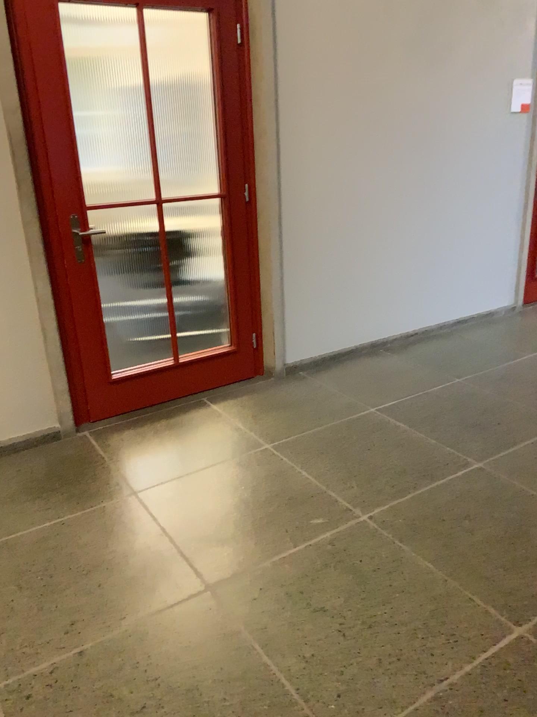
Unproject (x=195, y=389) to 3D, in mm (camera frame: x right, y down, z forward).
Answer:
(-413, 223, 3430)

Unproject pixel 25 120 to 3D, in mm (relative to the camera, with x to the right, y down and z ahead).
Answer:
(-1050, -997, 2580)

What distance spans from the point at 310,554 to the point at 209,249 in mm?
3034

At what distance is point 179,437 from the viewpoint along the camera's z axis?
2.95 meters

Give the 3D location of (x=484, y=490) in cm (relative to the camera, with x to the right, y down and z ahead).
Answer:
(88, 57, 242)

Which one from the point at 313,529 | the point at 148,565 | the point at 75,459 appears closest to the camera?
the point at 148,565

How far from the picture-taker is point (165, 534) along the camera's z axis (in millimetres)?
2230

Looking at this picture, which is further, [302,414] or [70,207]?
[302,414]

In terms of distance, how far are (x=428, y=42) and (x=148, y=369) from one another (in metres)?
2.60

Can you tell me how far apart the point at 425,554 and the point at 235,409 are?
4.66 feet

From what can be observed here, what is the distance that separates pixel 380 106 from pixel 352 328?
4.48 ft

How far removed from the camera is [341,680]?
5.30 ft

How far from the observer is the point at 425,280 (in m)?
4.18

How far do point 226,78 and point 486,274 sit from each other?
2.50 meters

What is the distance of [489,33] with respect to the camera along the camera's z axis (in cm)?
391

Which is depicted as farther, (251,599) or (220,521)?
(220,521)

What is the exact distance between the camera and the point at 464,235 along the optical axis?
168 inches

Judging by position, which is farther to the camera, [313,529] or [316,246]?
[316,246]

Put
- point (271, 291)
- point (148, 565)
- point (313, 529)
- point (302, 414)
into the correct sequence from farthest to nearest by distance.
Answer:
1. point (271, 291)
2. point (302, 414)
3. point (313, 529)
4. point (148, 565)

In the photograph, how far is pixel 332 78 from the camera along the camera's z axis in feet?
11.0

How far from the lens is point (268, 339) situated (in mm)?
3568

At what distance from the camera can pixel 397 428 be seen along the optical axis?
297cm

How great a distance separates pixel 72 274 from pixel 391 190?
2065 millimetres
